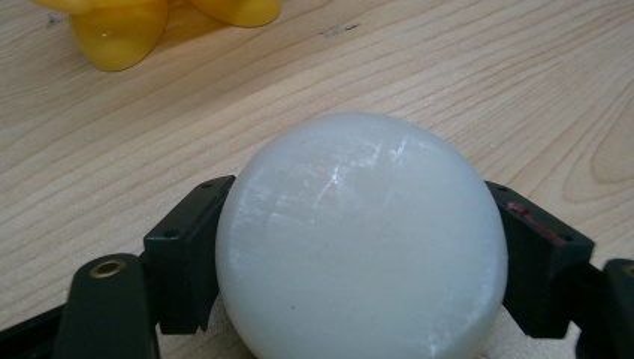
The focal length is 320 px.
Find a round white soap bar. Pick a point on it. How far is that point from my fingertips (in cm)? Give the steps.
Where the fingertips would meet: pixel (346, 198), depth ≈ 11.2 cm
Round white soap bar: pixel (362, 246), depth ≈ 6.8 cm
Forward = object depth − fingertip depth = 6.8 − 11.2 = -4.4 cm
Right of the fingertips ≈ -0.1 cm
Down from the fingertips ≈ 0.7 cm
Distance = √(forward² + right² + down²) = √((-4.4)² + (-0.1)² + 0.7²) = 4.5 cm
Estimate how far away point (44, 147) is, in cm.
11.8
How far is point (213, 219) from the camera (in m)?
0.078
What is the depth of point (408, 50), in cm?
14.0
